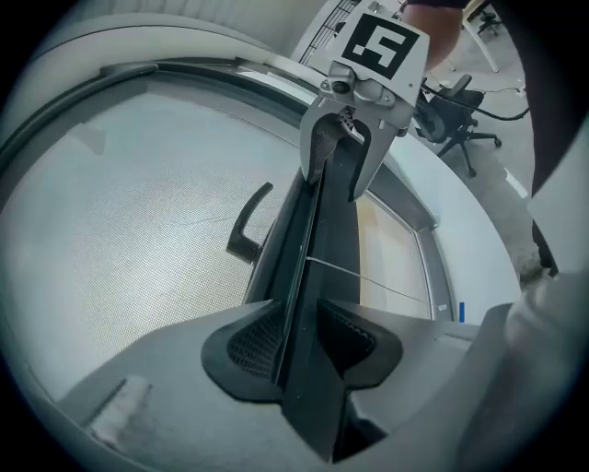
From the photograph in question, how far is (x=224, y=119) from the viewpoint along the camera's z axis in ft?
1.016

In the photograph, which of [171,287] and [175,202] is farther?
[175,202]

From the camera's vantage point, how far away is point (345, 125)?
0.461 feet

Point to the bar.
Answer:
[323,230]

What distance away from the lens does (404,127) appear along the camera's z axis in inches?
3.88

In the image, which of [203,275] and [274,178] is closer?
[203,275]

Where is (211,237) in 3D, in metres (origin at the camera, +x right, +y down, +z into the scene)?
(-0.111, 0.008, 0.166)

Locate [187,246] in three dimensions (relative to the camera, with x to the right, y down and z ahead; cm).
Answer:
(-13.4, 1.9, 14.6)

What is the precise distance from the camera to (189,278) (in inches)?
5.17

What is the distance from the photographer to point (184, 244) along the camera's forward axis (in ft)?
0.475

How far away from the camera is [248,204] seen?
211 millimetres

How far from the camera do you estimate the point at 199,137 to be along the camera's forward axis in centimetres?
23.4

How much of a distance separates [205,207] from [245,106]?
0.365 metres

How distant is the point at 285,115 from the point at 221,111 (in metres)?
0.214

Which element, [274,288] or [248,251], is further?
[248,251]

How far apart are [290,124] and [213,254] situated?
0.400 metres

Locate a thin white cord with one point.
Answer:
(339,268)

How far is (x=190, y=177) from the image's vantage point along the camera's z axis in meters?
0.188

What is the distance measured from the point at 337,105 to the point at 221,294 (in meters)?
0.247
